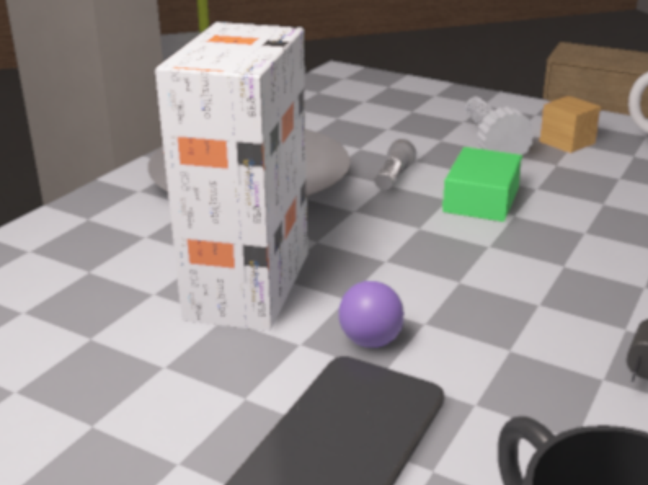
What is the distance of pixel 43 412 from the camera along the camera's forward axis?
0.463 m

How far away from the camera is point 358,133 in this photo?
31.84 inches

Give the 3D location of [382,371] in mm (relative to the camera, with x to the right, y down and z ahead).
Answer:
(34, 73, 475)

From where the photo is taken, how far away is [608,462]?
34.1 centimetres

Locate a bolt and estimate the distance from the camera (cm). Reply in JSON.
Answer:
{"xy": [500, 128], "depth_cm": 72.6}

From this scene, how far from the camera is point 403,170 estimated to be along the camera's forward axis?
732 millimetres

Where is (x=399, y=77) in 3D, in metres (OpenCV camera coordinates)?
(0.087, -0.190, 0.957)

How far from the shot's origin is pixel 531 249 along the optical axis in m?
0.610

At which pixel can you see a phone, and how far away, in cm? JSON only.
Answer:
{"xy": [320, 474], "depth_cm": 40.7}

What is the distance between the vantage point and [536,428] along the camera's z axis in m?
0.346

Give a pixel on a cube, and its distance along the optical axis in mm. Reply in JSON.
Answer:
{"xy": [570, 124], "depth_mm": 754}

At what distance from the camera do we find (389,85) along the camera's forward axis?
3.056 feet

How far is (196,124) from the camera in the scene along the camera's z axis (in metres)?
0.465
